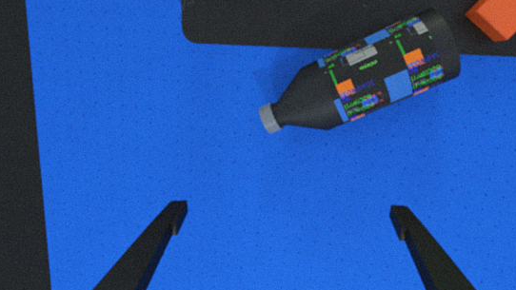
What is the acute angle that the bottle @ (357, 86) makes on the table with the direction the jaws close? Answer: 26°
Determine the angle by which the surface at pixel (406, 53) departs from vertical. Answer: 78°
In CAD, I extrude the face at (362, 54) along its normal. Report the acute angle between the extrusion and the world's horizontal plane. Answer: 50°
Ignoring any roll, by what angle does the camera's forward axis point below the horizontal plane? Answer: 70°
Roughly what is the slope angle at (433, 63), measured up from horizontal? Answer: 17°
